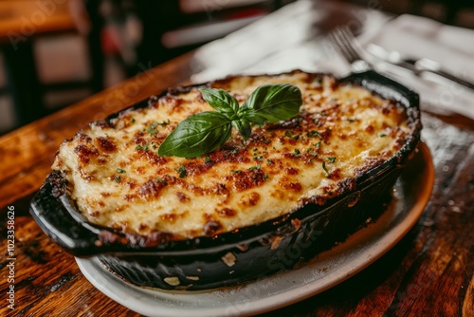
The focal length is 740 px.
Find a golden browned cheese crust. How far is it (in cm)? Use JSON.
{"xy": [232, 168], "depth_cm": 39.1}
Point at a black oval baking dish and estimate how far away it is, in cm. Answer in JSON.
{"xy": [241, 242], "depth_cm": 34.6}
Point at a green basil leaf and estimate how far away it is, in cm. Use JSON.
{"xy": [197, 135], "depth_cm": 39.4}
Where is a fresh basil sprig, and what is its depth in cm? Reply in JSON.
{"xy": [230, 116], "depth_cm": 41.0}
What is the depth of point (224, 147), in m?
0.41
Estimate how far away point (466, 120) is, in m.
0.54
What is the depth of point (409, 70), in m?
0.59
